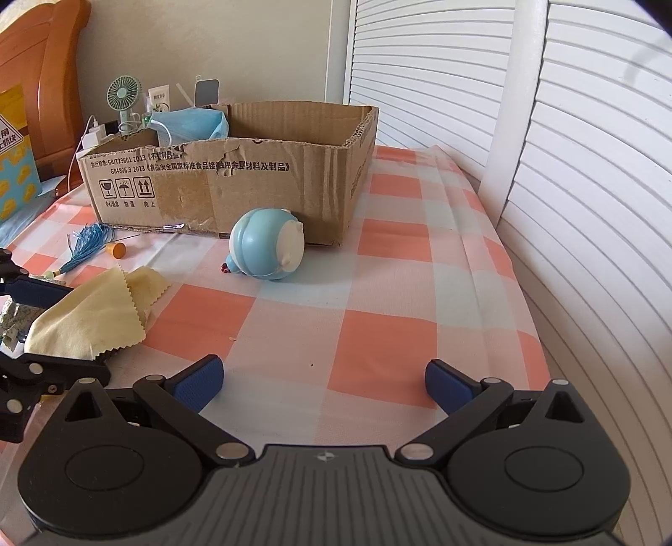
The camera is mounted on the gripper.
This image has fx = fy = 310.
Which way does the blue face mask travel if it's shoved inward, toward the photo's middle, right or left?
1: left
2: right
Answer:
2
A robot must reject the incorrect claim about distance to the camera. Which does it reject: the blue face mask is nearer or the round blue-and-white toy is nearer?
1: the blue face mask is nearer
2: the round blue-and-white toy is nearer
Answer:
1
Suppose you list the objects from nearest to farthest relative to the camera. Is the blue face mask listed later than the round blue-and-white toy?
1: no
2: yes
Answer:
2
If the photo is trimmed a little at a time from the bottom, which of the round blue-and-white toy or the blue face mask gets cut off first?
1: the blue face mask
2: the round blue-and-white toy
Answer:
2
